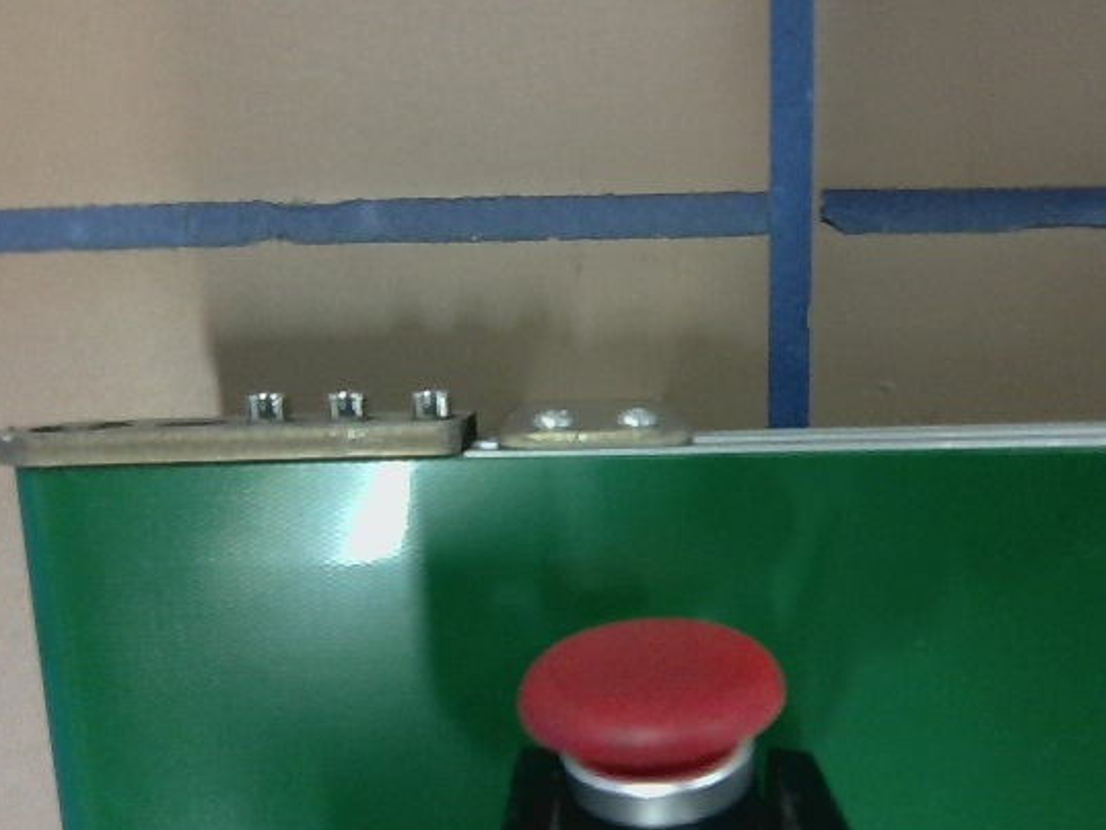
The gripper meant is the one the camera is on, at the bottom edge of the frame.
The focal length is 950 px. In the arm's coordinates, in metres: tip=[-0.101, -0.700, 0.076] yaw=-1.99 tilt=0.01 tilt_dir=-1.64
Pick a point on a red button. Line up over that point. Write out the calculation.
Red button: pixel (655, 697)
Going straight down, the gripper lands at: (678, 805)
Offset right in the picture ≈ -0.004 m
Offset up in the picture ≈ 0.023 m
Picture right, in the arm's axes = (cos(yaw), sin(yaw)) = (cos(-1.99), sin(-1.99)) = (-0.407, -0.913)
Picture up, in the arm's axes = (-sin(yaw), cos(yaw)) = (0.913, -0.407)
Move = offset right × picture right + offset up × picture up = -0.004 × (-0.407, -0.913) + 0.023 × (0.913, -0.407) = (0.023, -0.006) m
New position = tip + move = (-0.101, -0.700) + (0.023, -0.006) = (-0.078, -0.706) m
Length of the move = √(0.023² + (-0.006)²) = 0.024 m
Already lined up (within 0.02 m)? 0.024 ≥ 0.02, so no
